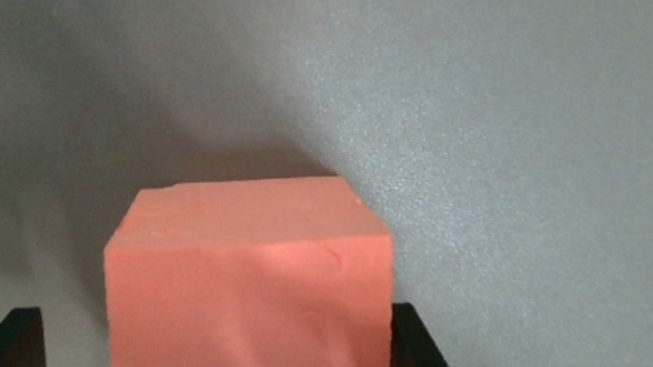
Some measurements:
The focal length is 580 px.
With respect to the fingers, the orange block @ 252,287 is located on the right.
